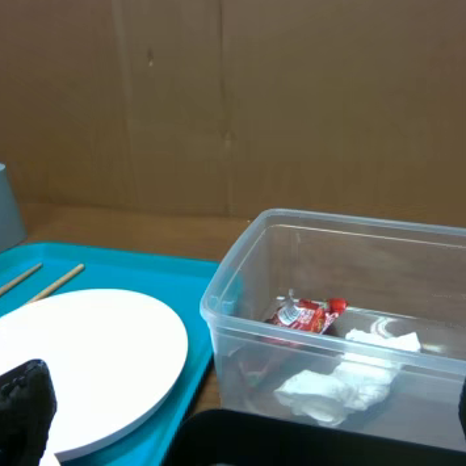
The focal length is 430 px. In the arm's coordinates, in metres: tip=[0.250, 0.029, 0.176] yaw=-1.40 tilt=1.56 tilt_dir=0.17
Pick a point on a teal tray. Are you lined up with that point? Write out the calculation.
Teal tray: pixel (169, 277)
Spot straight below the gripper: below the image
Gap right in the image ≈ -0.098 m
Gap up in the image ≈ 0.343 m
Image right, in the arm's axes = (cos(yaw), sin(yaw)) = (cos(-1.40), sin(-1.40)) = (0.170, -0.985)
Image up, in the arm's axes = (-sin(yaw), cos(yaw)) = (0.985, 0.170)
Move = gap right × image right + gap up × image up = -0.098 × (0.170, -0.985) + 0.343 × (0.985, 0.170) = (0.321, 0.155) m
New position = tip + move = (0.250, 0.029) + (0.321, 0.155) = (0.571, 0.184) m
Distance to move = √(0.321² + 0.155²) = 0.356 m
Lined up (within 0.02 m)? 0.356 ≥ 0.02, so no
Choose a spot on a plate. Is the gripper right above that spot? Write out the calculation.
Plate: pixel (105, 334)
Spot straight below the gripper: below the image
Gap right in the image ≈ -0.134 m
Gap up in the image ≈ 0.233 m
Image right, in the arm's axes = (cos(yaw), sin(yaw)) = (cos(-1.40), sin(-1.40)) = (0.170, -0.985)
Image up, in the arm's axes = (-sin(yaw), cos(yaw)) = (0.985, 0.170)
Move = gap right × image right + gap up × image up = -0.134 × (0.170, -0.985) + 0.233 × (0.985, 0.170) = (0.207, 0.172) m
New position = tip + move = (0.250, 0.029) + (0.207, 0.172) = (0.457, 0.201) m
Distance to move = √(0.207² + 0.172²) = 0.269 m
Lined up (within 0.02 m)? 0.269 ≥ 0.02, so no
